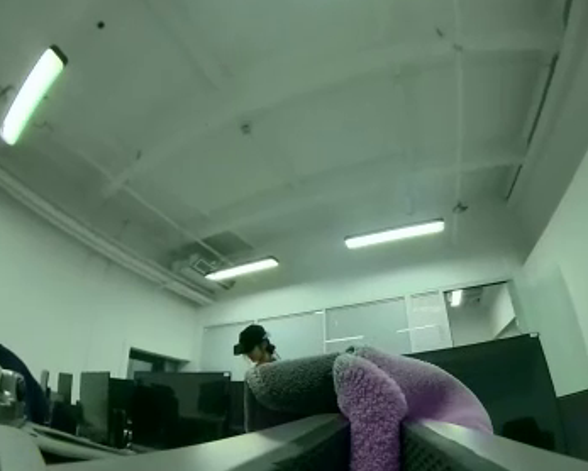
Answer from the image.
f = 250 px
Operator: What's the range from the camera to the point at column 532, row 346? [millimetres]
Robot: 476 millimetres from the camera.
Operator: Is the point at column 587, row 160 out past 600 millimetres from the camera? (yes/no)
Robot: yes
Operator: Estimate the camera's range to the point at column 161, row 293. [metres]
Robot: That's 4.756 metres.
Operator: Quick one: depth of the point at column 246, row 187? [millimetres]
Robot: 3716 millimetres.
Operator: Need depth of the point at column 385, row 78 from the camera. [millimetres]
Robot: Approximately 2314 millimetres.
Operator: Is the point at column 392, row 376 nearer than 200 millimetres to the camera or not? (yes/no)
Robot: yes
